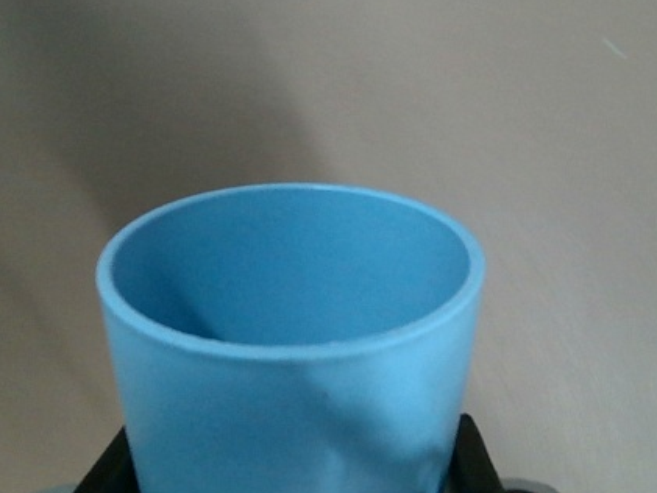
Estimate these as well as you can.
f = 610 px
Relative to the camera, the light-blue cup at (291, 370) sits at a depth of 3.8 in.
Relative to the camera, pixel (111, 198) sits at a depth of 10.8 in.
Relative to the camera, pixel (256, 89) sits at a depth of 10.5 in.
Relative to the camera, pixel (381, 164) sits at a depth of 10.5 in.
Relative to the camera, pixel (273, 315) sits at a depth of 6.5 in.
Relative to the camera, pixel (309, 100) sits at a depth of 10.4 in.
